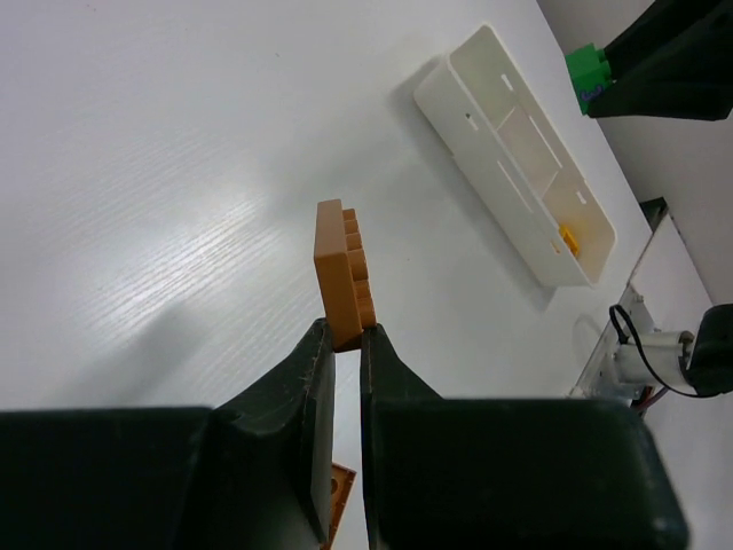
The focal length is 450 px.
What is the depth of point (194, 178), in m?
0.308
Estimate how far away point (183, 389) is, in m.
0.282
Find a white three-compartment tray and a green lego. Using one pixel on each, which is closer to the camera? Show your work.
White three-compartment tray: pixel (502, 174), depth: about 43.7 cm
Green lego: pixel (589, 69), depth: about 29.4 cm
Depths: 29.4 < 43.7
Closer to the camera: green lego
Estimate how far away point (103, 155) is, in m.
0.278
